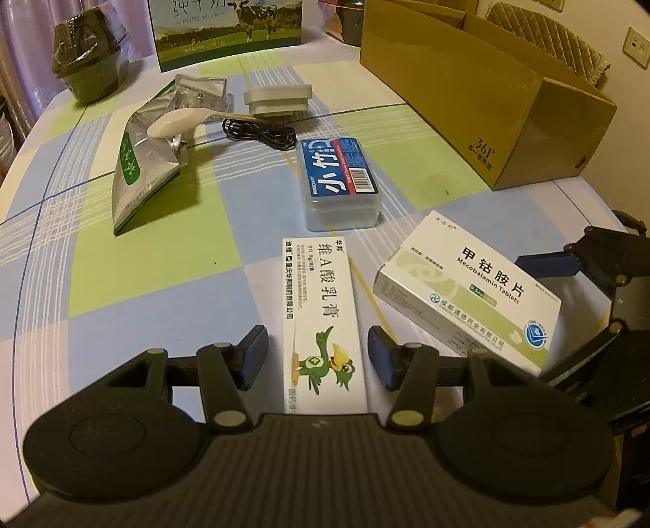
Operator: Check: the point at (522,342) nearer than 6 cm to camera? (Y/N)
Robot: N
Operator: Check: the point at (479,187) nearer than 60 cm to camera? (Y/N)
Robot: Y
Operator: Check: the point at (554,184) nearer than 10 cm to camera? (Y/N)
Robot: N
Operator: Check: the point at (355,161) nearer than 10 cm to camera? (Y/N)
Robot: N
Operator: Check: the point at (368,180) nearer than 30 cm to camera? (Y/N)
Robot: Y
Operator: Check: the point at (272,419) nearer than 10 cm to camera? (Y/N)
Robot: Y
